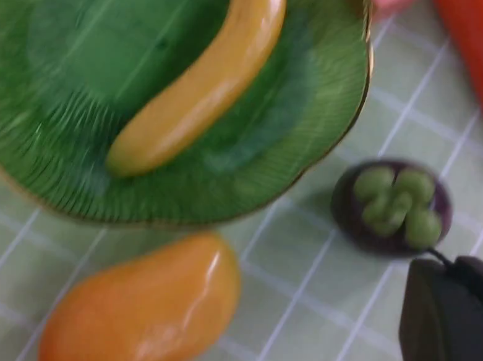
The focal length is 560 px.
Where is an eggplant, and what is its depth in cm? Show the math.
Pixel: (389, 198)
Opposite edges: (331, 202), (452, 213)
Apparent size = √((452 − 331)² + (213 − 202)²) = 121 px
Physical size ≈ 6.2 cm
Distance = focal length × physical size ÷ apparent size = 560 × 6.2 ÷ 121 = 28.7 cm
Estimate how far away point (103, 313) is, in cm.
28.3
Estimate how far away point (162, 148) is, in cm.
30.2
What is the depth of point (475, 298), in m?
0.098
